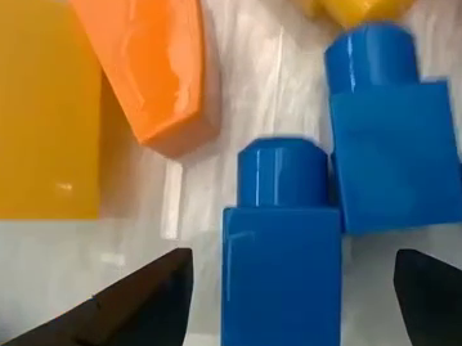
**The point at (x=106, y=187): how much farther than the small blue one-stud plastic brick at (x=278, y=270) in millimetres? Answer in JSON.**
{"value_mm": 40}

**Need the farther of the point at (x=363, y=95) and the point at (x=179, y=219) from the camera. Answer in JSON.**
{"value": "point at (x=179, y=219)"}

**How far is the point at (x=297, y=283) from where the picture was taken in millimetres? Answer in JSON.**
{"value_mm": 107}

